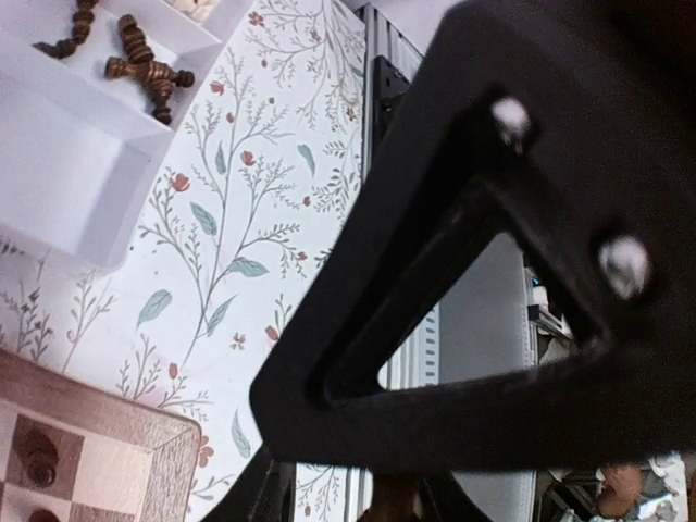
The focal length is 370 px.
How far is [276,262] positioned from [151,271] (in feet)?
0.284

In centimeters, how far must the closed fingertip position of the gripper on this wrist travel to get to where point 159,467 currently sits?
10.3

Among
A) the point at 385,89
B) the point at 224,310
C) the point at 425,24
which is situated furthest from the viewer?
the point at 425,24

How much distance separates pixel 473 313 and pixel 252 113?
14.14 inches

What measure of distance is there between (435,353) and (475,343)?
111mm

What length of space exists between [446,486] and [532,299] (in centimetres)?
74.8

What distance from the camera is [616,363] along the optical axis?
0.030m

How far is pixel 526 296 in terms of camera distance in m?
0.677

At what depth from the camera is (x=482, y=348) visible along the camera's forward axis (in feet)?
1.520

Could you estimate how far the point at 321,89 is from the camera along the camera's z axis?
1.045ft

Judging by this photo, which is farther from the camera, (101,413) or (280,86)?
(280,86)

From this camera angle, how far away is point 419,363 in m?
0.342

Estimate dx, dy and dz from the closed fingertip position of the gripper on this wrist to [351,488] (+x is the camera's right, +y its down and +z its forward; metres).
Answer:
(0.005, 0.127, 0.153)

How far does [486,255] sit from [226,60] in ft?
1.467

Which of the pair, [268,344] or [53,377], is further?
[268,344]

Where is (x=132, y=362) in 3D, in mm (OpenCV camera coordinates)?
(-106, 53, 160)

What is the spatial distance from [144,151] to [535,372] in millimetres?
209

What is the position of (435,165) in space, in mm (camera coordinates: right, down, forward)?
(12, -11, 45)

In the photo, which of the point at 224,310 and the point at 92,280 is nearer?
the point at 92,280

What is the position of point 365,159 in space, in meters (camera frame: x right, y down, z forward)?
(0.020, -0.092, 0.346)

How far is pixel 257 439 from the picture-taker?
202 mm

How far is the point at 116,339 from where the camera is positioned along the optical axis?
157mm

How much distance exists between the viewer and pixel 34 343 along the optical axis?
0.124 meters

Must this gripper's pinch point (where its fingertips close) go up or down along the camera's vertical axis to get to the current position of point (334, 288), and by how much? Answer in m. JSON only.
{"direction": "up", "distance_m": 0.047}

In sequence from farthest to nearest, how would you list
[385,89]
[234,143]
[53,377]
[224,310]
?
[385,89], [234,143], [224,310], [53,377]

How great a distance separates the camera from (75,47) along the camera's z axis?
149 mm

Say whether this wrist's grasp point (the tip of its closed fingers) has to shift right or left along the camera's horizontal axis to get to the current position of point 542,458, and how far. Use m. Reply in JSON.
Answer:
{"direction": "right", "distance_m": 0.022}
